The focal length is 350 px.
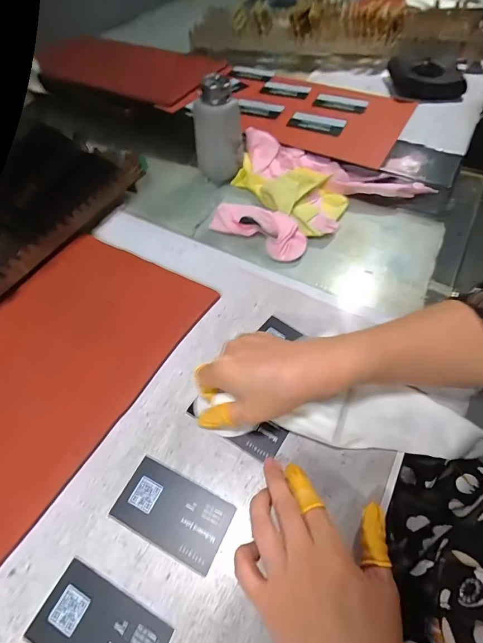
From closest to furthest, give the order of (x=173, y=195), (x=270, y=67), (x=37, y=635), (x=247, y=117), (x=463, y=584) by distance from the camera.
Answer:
(x=463, y=584)
(x=37, y=635)
(x=173, y=195)
(x=247, y=117)
(x=270, y=67)

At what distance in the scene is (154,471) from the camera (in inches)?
11.53

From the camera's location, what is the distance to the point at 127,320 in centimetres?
40.3

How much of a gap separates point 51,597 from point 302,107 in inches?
28.24

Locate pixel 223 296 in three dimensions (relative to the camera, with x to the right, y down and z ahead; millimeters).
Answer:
(-21, -29, 401)

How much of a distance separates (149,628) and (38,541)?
10.3 cm

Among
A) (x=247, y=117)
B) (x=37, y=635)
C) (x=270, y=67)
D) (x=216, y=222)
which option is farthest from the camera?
(x=270, y=67)

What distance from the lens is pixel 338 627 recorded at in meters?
0.198

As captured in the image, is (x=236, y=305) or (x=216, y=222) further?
(x=216, y=222)

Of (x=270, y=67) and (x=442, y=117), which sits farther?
(x=270, y=67)

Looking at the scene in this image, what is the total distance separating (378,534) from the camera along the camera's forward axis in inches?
9.60

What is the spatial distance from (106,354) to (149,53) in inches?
30.73

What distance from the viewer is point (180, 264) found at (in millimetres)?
434

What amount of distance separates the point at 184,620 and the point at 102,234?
0.422 m

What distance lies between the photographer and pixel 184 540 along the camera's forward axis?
0.263 metres

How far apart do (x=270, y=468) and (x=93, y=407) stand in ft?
0.701

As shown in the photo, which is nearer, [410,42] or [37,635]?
[37,635]

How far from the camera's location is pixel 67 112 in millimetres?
728

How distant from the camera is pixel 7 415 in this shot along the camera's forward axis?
35.7 centimetres

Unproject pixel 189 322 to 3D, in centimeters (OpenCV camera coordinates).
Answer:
(-5.9, 0.2, 39.8)

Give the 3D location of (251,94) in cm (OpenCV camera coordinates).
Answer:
(1.8, -41.5, 64.6)

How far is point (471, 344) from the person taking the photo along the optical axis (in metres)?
0.271

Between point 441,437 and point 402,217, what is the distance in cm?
30.9
